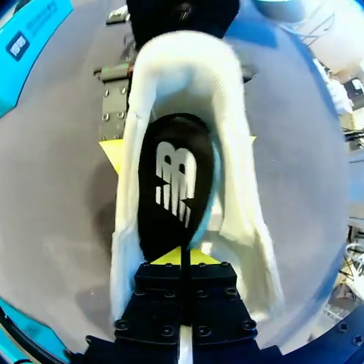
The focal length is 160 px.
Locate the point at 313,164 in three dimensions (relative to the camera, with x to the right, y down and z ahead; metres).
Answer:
(0.201, -0.029, 0.184)

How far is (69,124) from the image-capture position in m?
0.149

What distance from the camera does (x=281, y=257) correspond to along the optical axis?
172mm

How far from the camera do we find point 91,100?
0.502 feet

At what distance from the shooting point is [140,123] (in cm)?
7.0

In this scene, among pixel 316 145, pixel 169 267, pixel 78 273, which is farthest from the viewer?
pixel 316 145

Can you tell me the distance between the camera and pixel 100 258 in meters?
0.148

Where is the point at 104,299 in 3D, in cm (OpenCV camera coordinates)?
(-10.0, 14.8, 14.4)

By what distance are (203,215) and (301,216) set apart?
0.568 ft

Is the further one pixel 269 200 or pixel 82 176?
pixel 269 200

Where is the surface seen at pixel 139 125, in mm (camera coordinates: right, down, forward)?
(-20, -26, 70)

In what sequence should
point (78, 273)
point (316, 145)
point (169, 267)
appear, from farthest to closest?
point (316, 145) → point (78, 273) → point (169, 267)

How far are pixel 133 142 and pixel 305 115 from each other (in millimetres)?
266

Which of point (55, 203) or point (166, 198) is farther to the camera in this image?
point (55, 203)

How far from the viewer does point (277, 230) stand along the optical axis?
0.564 feet

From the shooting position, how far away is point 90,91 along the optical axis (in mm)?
153

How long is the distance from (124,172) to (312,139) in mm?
269

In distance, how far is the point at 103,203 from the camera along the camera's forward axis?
15.2cm

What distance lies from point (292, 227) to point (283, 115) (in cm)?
15.8

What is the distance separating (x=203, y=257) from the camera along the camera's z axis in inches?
3.80

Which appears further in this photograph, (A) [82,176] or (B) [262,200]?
(B) [262,200]

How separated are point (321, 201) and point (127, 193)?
27.3cm

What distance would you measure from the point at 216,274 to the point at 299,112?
255mm
